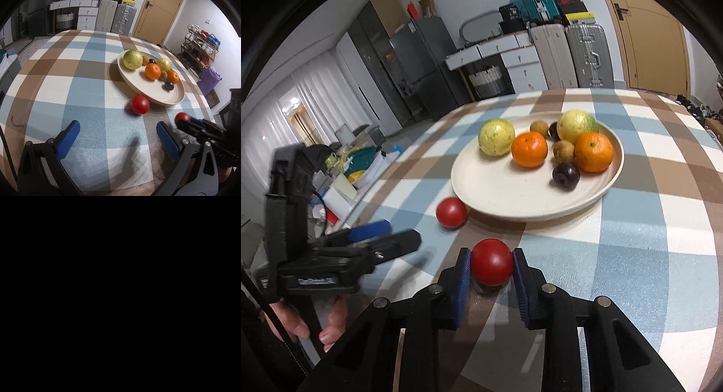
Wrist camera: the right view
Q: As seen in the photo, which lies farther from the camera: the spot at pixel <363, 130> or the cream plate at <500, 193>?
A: the spot at pixel <363, 130>
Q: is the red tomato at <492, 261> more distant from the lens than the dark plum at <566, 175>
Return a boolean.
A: false
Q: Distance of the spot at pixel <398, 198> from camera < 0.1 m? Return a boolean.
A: false
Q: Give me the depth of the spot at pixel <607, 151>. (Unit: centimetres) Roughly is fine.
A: approximately 14 cm
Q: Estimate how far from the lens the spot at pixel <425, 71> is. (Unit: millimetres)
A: approximately 1627 mm
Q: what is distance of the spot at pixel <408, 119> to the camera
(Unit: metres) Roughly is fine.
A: approximately 2.55 m
